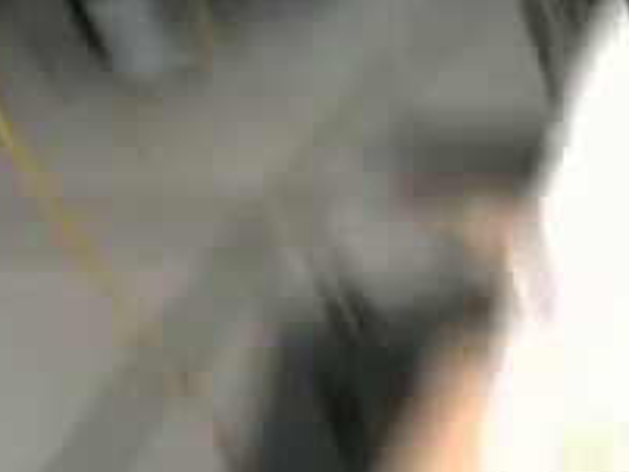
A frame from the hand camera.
Q1. Estimate the camera's range to the point at (123,98).
A1. 14.1 feet

Q2. What is the true 3D distance from the point at (339,10) to the point at (420,454)?
A2. 12.9 feet

Q3. What's the camera-distance offset of the point at (167,289) beyond the point at (82,445)?
A3. 1.7 feet

Q4. closer one? the point at (204,342) / the point at (339,10)
A4. the point at (204,342)

Q5. the depth at the point at (330,64)?
A5. 13.2 feet

Q6. Distance from camera to the point at (420,454): does it exceed 1 foot? Reply YES or NO.
A6. YES

